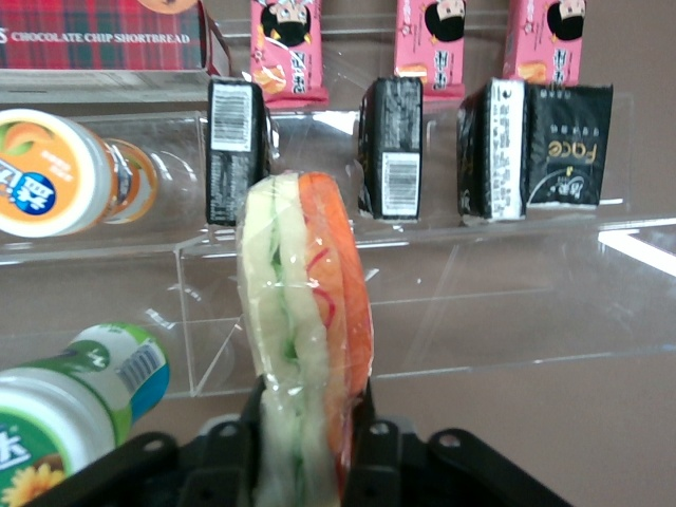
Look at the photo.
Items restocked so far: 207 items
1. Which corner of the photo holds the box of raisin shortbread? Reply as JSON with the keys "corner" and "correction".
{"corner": "top left", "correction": "The box says chocolate chip shortbread, not raisin."}
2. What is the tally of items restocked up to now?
207 items
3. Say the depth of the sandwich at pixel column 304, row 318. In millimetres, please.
131 mm
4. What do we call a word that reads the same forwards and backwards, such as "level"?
It is called a palindrome.
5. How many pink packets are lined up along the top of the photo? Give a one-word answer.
Three
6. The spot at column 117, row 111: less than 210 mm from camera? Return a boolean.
false
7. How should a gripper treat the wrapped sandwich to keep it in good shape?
Hold it with a light, even squeeze so the soft bread isn't crushed.
